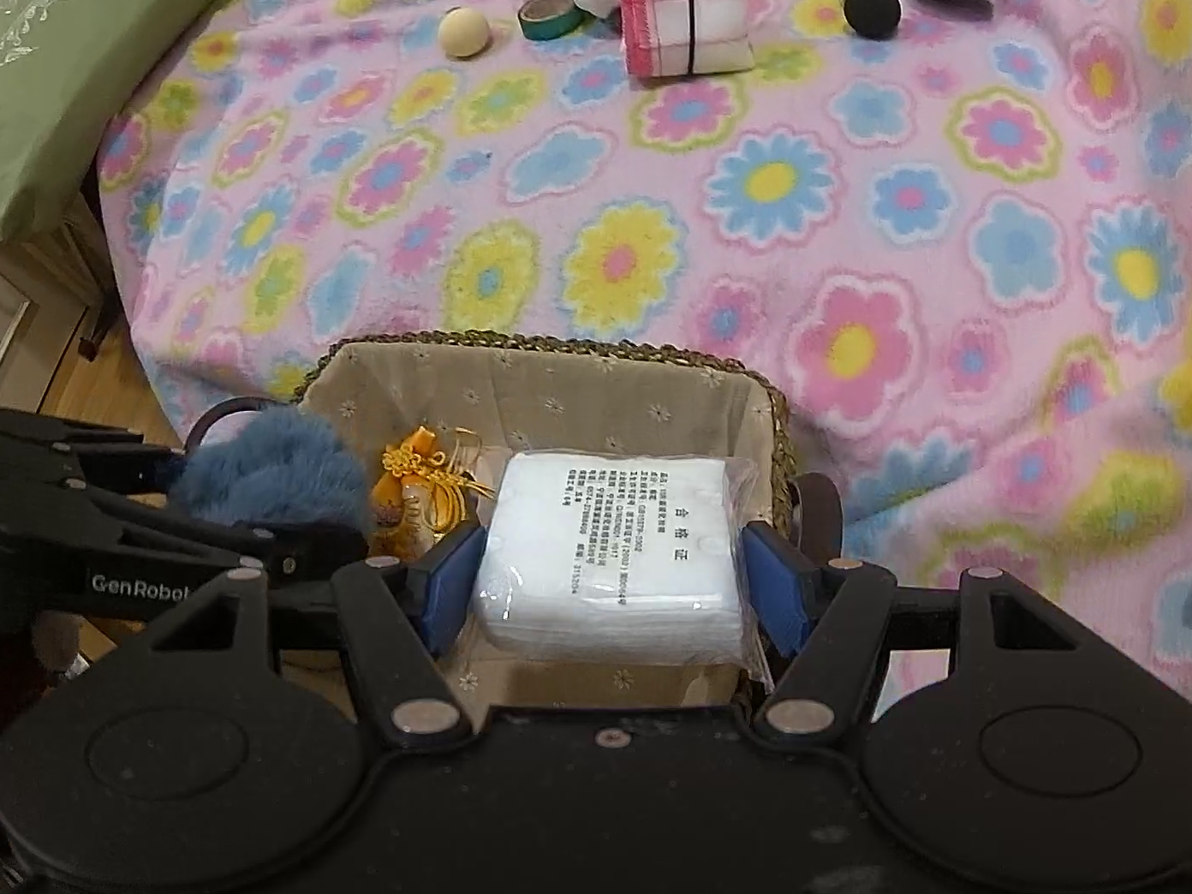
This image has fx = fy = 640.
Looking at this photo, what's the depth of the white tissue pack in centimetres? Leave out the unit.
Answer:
12.3
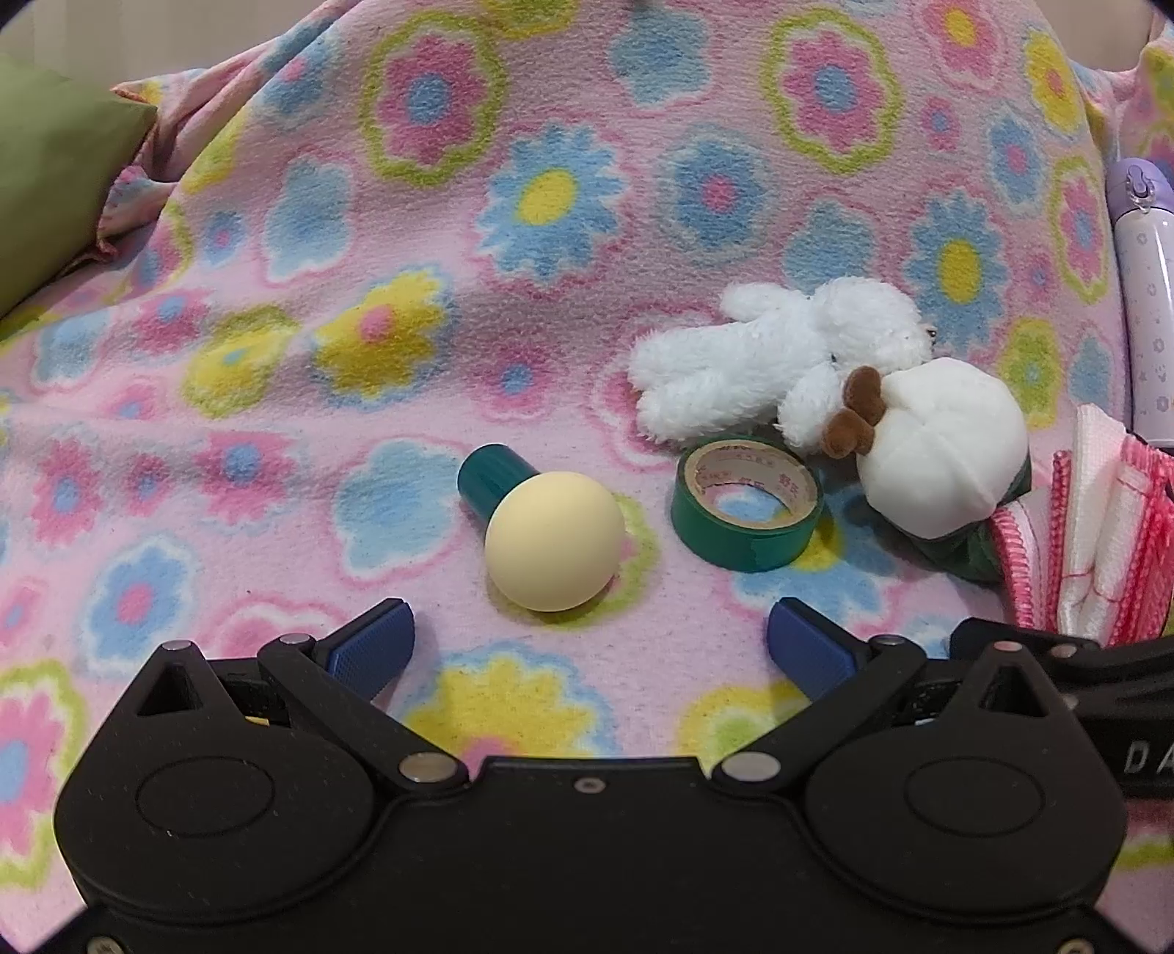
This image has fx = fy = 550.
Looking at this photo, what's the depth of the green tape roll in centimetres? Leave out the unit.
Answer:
15.6
